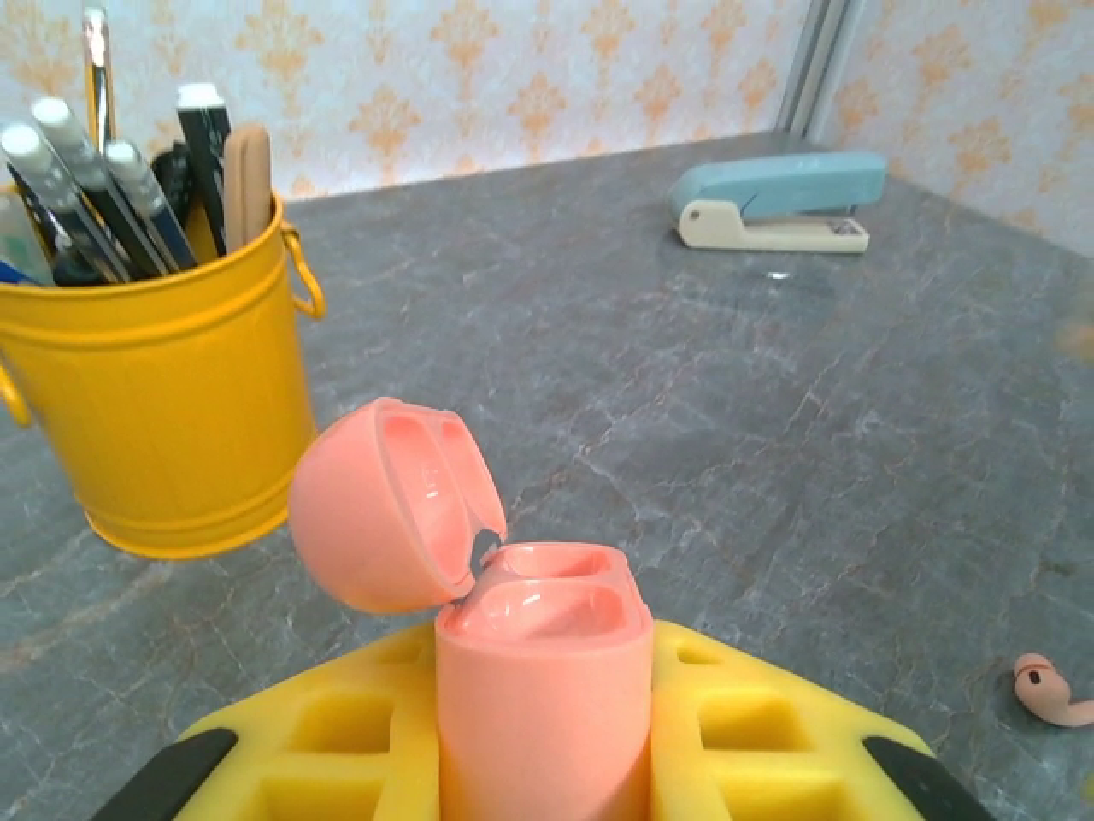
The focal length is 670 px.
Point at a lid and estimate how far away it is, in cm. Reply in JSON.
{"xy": [394, 495], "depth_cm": 5.8}
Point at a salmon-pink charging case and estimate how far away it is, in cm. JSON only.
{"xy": [578, 705], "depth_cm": 5.7}
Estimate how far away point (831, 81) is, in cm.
72.9
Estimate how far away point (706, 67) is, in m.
0.676
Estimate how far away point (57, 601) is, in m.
0.232
